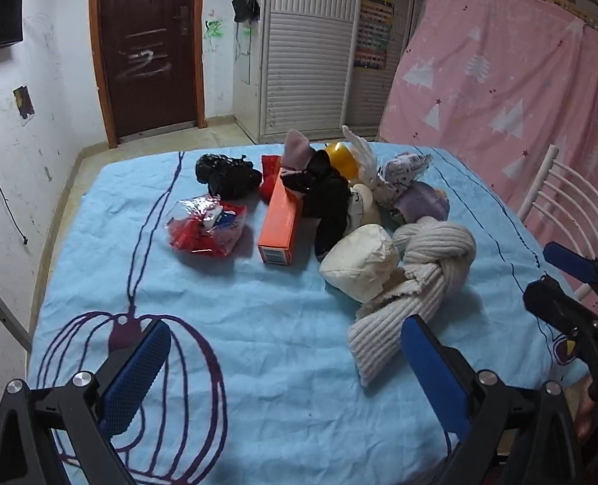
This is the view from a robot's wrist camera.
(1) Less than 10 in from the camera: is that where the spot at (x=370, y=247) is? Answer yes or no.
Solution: yes
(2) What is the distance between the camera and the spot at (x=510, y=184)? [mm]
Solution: about 1058 mm
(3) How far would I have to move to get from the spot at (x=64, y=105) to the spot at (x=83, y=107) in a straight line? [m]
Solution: about 0.182 m
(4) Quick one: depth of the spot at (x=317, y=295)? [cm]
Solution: about 20.0 cm
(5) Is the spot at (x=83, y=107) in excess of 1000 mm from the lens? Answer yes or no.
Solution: yes
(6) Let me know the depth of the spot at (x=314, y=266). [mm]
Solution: about 220 mm
